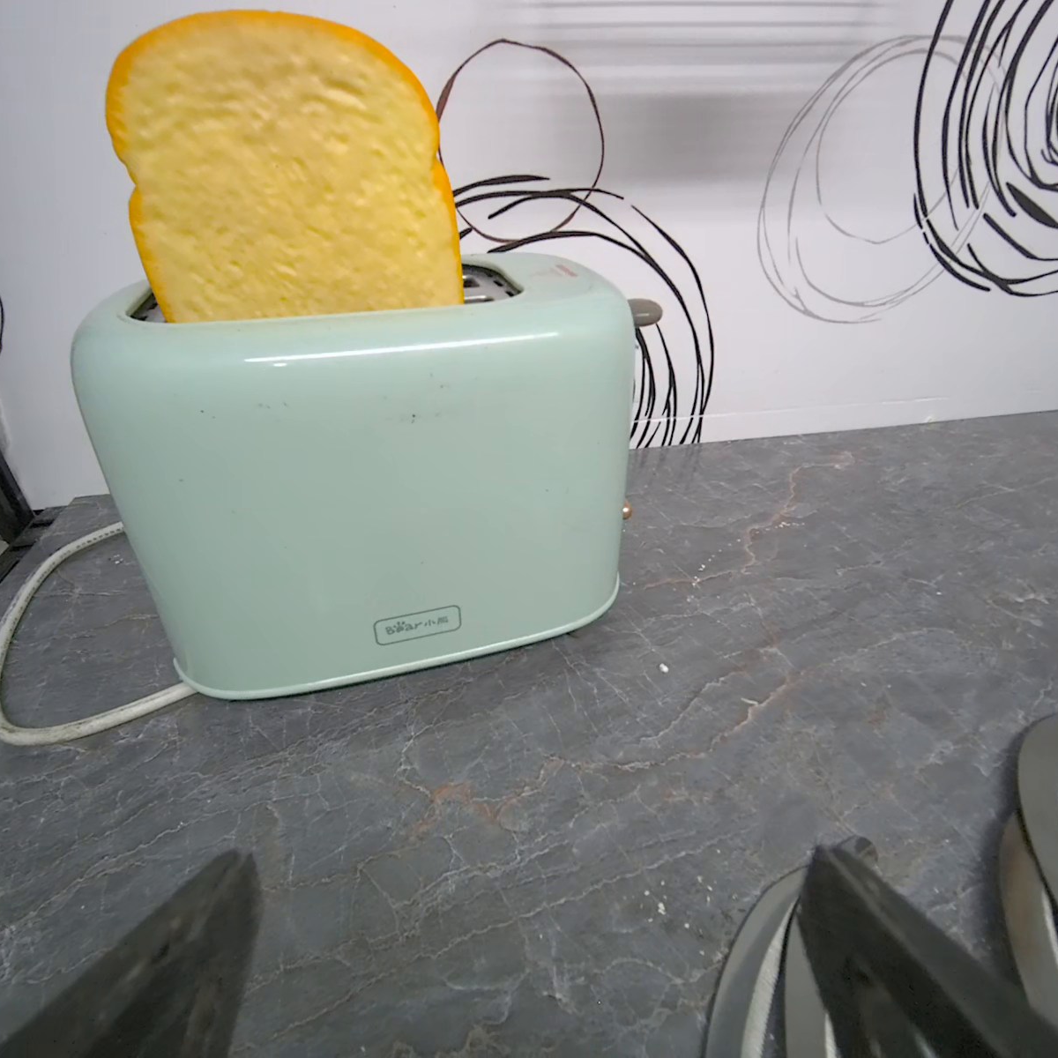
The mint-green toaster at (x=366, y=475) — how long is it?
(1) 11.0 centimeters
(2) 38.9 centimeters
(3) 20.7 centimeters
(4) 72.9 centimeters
3
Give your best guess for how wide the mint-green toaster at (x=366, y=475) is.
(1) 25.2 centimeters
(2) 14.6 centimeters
2
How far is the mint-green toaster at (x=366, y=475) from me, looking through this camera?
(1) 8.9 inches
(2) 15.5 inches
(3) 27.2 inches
1
